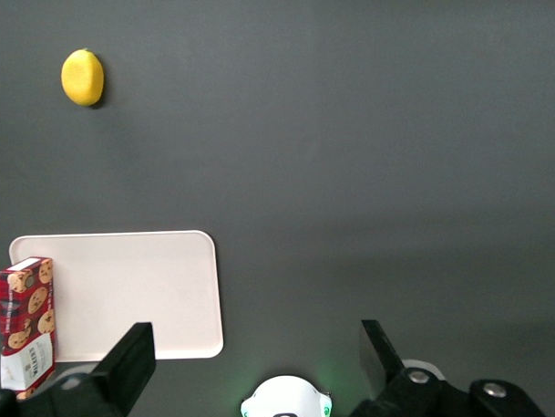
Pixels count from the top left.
Question: Looking at this photo, what's the depth of the point at [238, 134] (inches)?
Answer: Roughly 22.6 in.

Question: what depth is the point at [512, 380] at
Report lengths in inches.
Answer: Roughly 26.7 in.

Question: Is the point at [454, 348] out past 50 in from the camera? True or false?
Answer: False.

Question: What is the distance between the camera and the point at [132, 234] (inches)?
Answer: Roughly 24.2 in.

Question: If I'm looking through this camera, how far away is the point at [22, 240] (inches)?
Answer: Roughly 24.3 in.

Question: Where along the depth axis is the point at [27, 103], counting from the camera (inches)?
Answer: Roughly 22.1 in.

